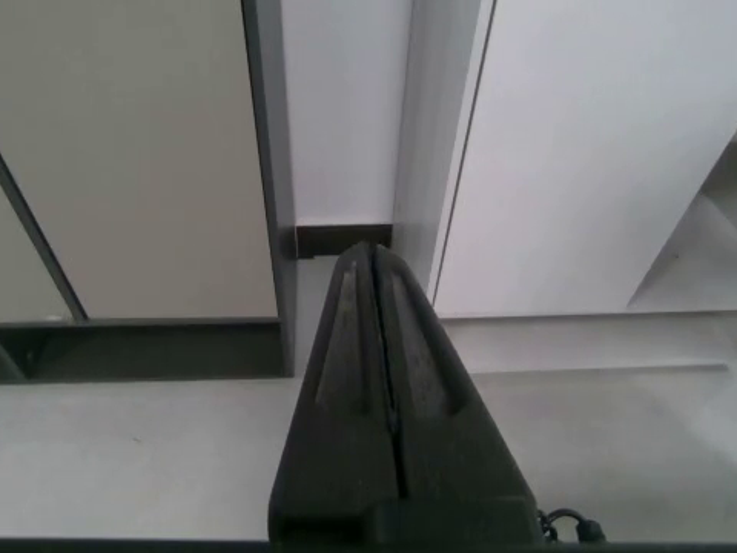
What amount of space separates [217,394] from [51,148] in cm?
41.1

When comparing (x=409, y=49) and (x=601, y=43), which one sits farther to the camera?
(x=409, y=49)

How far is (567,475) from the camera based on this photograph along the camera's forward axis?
69.2 centimetres

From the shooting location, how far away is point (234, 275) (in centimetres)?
59.0

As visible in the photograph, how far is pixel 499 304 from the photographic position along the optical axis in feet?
2.197

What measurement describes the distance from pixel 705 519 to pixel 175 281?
0.728 meters

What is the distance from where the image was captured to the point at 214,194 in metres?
0.505

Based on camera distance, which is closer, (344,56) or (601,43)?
(601,43)

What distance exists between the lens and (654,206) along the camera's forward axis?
57.2cm

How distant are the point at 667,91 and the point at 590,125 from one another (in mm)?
67

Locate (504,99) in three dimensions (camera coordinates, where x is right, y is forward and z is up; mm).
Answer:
(122, 472, 162)

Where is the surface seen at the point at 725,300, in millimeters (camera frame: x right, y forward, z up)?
(485, 724, -33)

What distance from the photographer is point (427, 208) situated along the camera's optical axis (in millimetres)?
625

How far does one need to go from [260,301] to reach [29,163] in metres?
0.287

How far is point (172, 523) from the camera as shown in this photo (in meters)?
0.600

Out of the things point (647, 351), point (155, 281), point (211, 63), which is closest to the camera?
point (211, 63)

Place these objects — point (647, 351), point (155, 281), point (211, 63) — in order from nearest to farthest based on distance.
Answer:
1. point (211, 63)
2. point (155, 281)
3. point (647, 351)

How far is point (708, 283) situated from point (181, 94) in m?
0.730

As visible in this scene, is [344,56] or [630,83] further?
[344,56]

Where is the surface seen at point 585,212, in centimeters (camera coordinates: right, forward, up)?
(23.5, 57.1, 7.0)

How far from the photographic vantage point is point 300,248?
3.036 ft

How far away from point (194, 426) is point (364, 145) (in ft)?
1.609

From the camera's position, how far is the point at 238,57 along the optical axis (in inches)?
16.14
